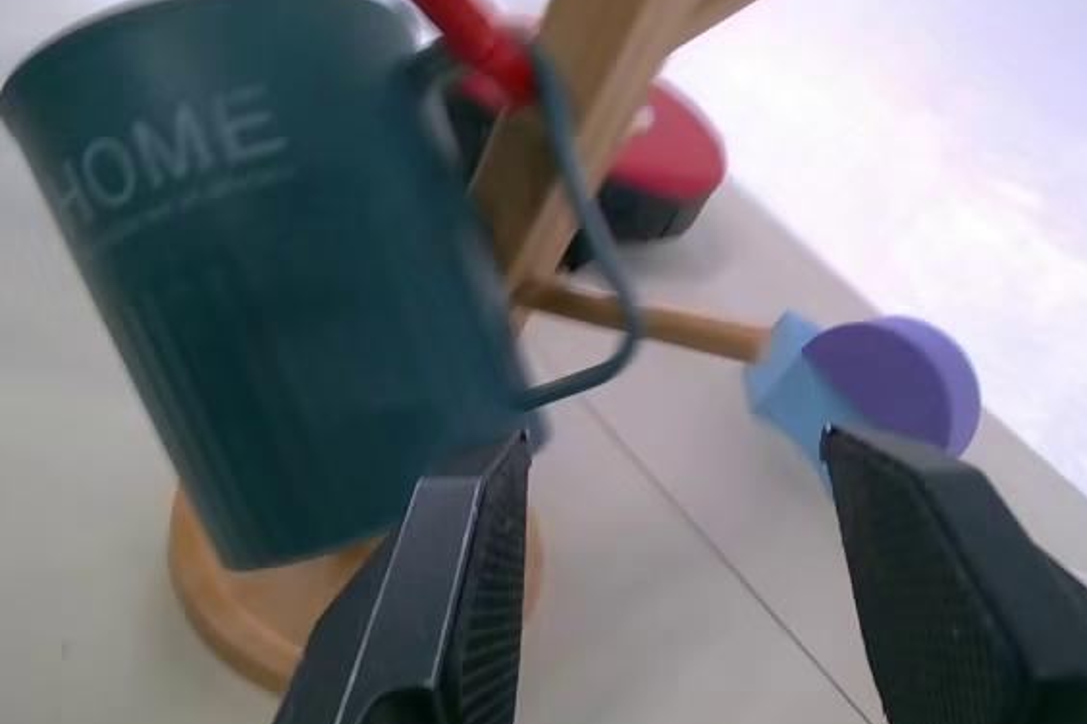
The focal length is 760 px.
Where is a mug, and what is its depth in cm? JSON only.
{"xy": [241, 153], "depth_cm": 13.2}
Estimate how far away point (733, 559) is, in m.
0.365
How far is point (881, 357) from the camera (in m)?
0.404
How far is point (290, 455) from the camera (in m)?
0.145
